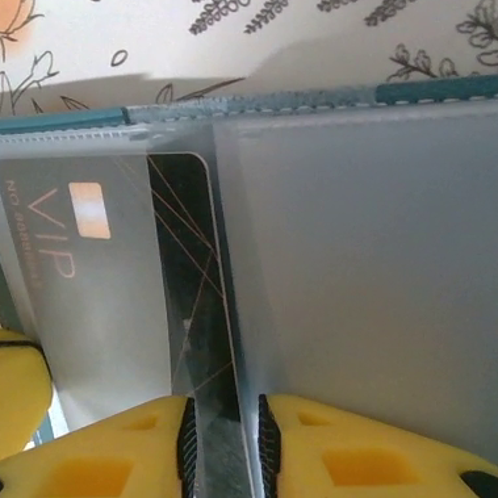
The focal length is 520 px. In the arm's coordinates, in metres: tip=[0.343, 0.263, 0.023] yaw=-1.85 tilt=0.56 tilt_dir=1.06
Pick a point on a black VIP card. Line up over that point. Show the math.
Black VIP card: pixel (187, 262)
Spot straight below the gripper: (237, 408)
Offset right in the image ≈ -0.010 m
Offset up in the image ≈ 0.027 m
Image right, in the arm's axes = (cos(yaw), sin(yaw)) = (cos(-1.85), sin(-1.85)) = (-0.276, -0.961)
Image up, in the arm's axes = (-sin(yaw), cos(yaw)) = (0.961, -0.276)
Move = offset right * image right + offset up * image up = -0.010 * (-0.276, -0.961) + 0.027 * (0.961, -0.276) = (0.029, 0.002) m
New position = tip + move = (0.343, 0.263) + (0.029, 0.002) = (0.372, 0.265) m
Distance to move = sqrt(0.029^2 + 0.002^2) = 0.029 m
Lined up before moving (within 0.02 m)? 0.029 >= 0.02, so no
